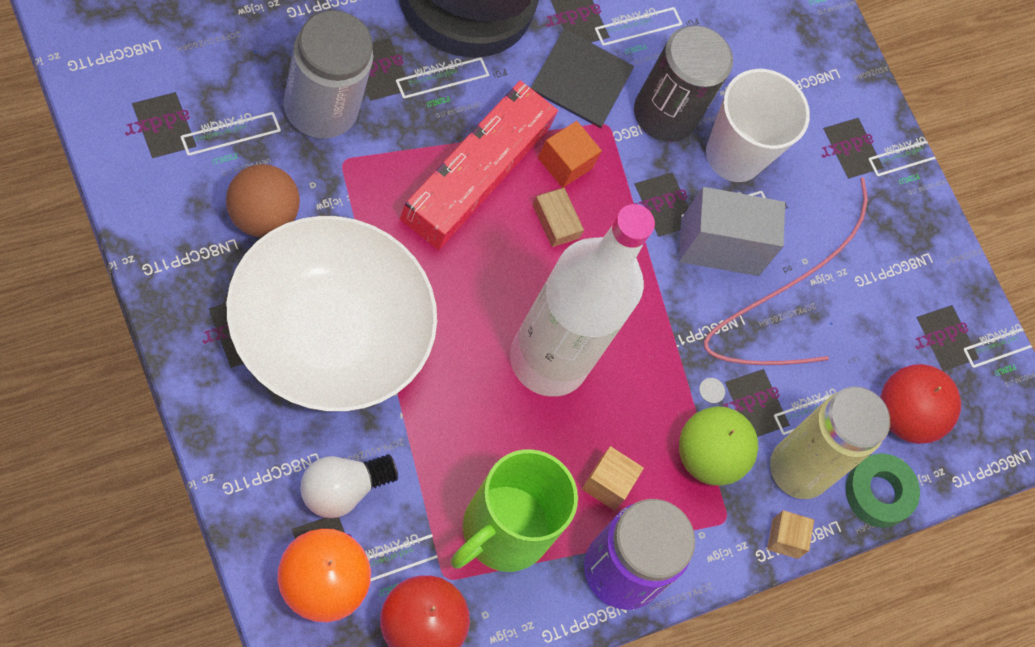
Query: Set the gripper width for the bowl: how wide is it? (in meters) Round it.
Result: about 0.2 metres
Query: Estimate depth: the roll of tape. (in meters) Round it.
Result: about 1.7 metres
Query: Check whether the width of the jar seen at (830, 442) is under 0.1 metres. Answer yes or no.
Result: yes
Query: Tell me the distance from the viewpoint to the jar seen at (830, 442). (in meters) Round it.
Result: about 1.6 metres
